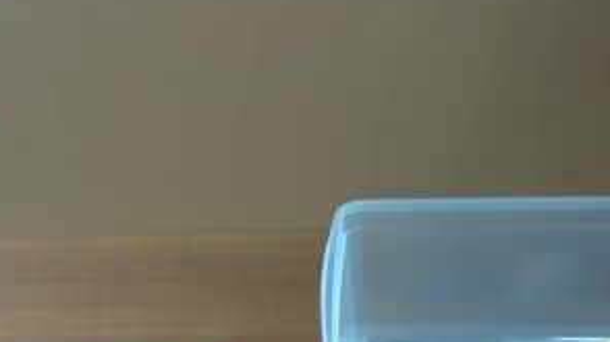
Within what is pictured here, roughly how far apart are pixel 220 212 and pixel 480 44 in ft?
0.87

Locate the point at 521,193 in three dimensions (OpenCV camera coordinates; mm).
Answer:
(188, 21, 596)

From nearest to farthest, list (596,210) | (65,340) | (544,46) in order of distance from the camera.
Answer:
(596,210) → (65,340) → (544,46)

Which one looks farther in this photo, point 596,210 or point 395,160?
point 395,160

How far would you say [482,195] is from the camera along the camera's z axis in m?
0.60

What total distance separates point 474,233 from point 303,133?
22.2 centimetres

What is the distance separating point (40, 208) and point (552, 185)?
46.7 centimetres

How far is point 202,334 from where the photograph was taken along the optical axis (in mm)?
458

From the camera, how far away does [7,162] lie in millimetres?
613

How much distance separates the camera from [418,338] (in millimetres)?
434

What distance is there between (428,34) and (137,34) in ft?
0.77

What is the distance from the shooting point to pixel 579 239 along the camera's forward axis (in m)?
0.40

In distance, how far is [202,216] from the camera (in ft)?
2.04

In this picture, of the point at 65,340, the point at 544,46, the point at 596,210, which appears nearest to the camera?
the point at 596,210

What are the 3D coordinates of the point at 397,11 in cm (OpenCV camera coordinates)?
(7.1, -12.3, 54.5)

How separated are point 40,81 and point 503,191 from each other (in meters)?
0.41

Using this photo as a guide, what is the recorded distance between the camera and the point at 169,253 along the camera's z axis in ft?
1.92

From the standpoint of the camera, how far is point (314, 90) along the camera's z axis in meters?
0.57

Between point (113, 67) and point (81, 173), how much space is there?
0.11 metres

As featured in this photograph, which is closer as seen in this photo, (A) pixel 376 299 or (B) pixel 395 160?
(A) pixel 376 299

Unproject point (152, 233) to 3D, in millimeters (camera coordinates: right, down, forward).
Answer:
(-143, 59, 624)

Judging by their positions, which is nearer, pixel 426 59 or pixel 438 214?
pixel 438 214

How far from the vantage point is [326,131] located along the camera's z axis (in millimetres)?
586
